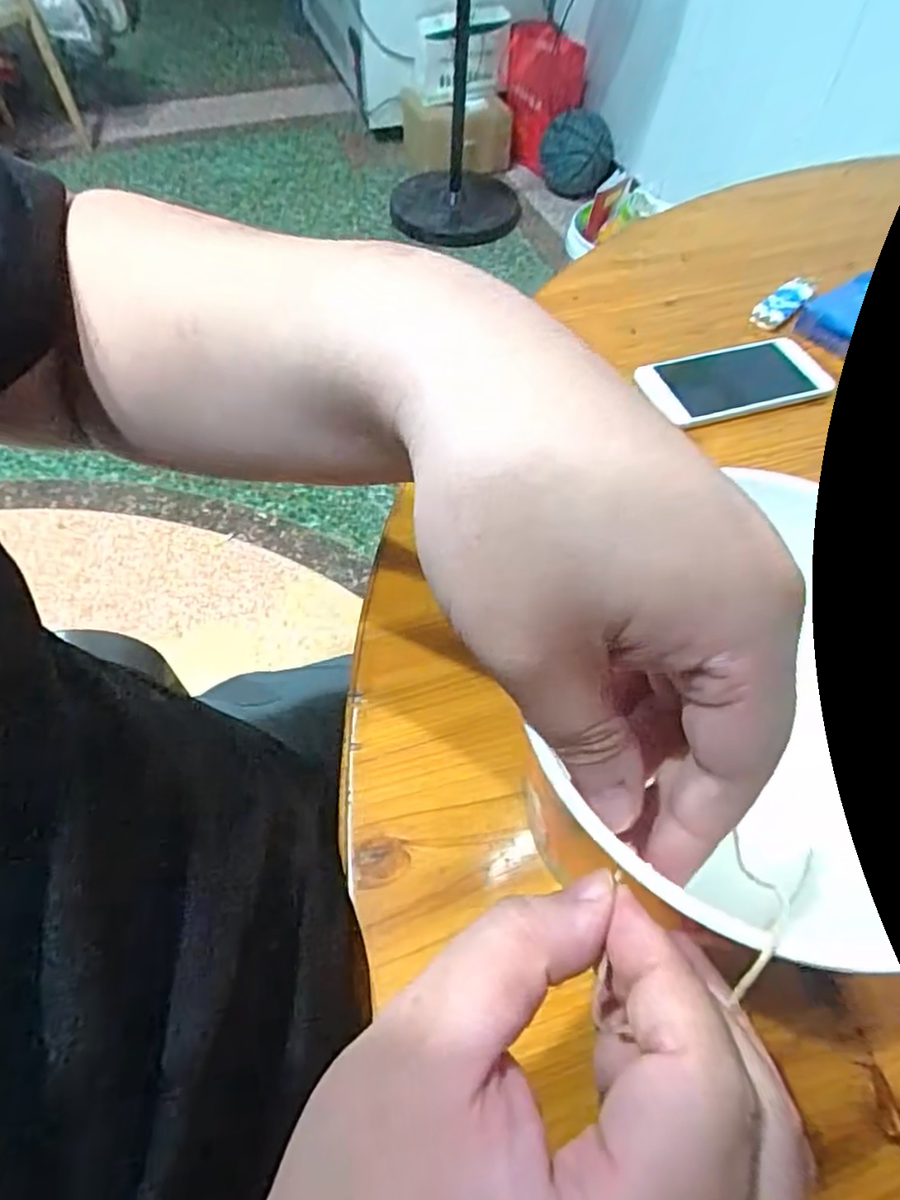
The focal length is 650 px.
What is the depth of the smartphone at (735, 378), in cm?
46.4
